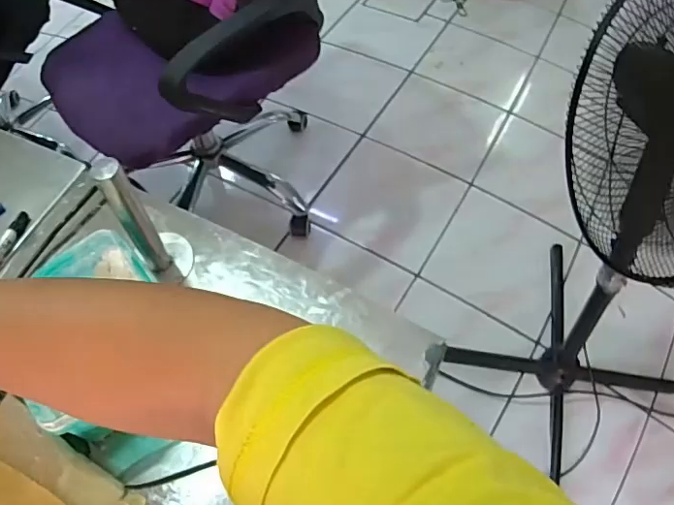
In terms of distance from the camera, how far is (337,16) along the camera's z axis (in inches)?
70.46

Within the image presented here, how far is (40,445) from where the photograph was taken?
42.1 cm

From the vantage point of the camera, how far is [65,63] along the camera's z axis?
3.588 feet

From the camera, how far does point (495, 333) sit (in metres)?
1.188

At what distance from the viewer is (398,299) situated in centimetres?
124.6

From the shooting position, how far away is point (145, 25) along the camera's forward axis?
1.065 metres

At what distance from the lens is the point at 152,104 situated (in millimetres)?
968

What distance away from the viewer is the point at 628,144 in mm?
716

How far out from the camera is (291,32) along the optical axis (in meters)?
1.035
